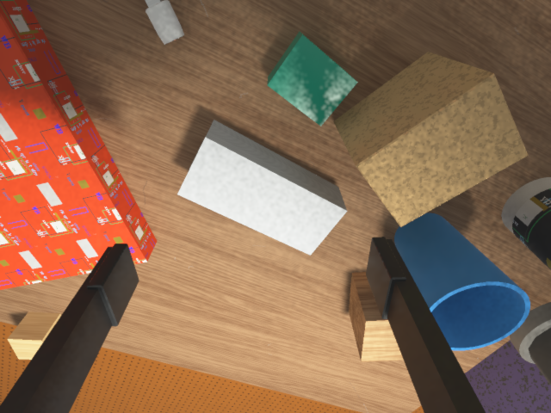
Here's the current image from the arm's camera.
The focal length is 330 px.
What's nearer the camera in this picture, the block at (262, 190) or the box at (430, 135)?
Answer:
box
What's nearer the camera in this picture, the cup at (456, 271) or the spot at (396, 172)?
Answer:
spot at (396, 172)
What's nearer the camera in this picture, the plug at (164, 20) or the spot at (206, 309)?
Answer:
plug at (164, 20)
What's nearer the camera in this picture, the spot at (65, 91) or the spot at (318, 248)?
Answer:
spot at (65, 91)
What's nearer the camera in this picture, the spot at (351, 106) or the spot at (307, 4)?
Answer:
spot at (307, 4)
